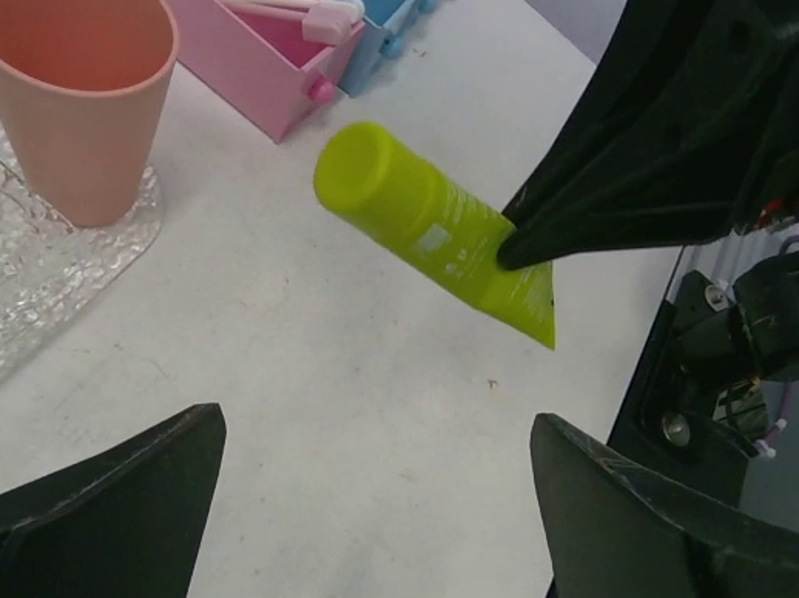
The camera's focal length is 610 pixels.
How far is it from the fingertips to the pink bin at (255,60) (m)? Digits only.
0.336
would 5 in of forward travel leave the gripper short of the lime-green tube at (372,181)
no
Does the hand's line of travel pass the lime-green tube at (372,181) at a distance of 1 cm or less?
no
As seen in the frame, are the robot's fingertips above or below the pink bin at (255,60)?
below
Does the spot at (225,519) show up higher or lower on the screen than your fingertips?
lower
